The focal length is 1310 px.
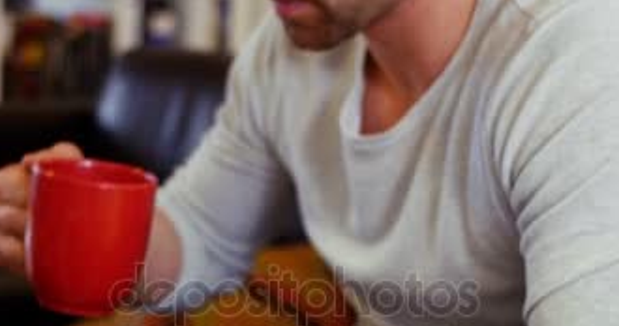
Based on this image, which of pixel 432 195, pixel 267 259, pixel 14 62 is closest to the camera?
pixel 432 195

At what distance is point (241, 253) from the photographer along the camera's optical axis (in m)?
1.46

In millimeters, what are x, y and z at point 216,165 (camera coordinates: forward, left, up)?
(1442, 102, -3)

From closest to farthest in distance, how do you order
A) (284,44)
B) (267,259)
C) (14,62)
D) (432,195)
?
1. (432,195)
2. (284,44)
3. (267,259)
4. (14,62)

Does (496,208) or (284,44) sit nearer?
(496,208)

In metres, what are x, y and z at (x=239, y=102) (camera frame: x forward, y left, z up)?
(1.44, 0.08, 0.07)

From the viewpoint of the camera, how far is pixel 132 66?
8.29 ft

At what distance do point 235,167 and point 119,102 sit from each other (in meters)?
1.11

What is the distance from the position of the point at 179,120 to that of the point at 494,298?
127 centimetres

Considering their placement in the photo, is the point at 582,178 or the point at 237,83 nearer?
the point at 582,178

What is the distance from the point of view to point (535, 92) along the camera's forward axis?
1047 mm

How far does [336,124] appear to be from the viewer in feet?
4.38

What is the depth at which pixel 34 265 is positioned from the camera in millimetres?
1065

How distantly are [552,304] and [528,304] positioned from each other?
31 millimetres

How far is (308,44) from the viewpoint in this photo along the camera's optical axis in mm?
1247

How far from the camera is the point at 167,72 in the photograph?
2.43 m

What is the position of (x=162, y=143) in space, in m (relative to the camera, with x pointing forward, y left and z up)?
(2.37, 0.27, 0.04)

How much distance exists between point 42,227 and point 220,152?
0.42m

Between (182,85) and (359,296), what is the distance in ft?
3.72

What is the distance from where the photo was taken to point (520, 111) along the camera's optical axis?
3.46 ft

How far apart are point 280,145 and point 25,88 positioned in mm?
2295

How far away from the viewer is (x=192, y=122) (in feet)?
7.60
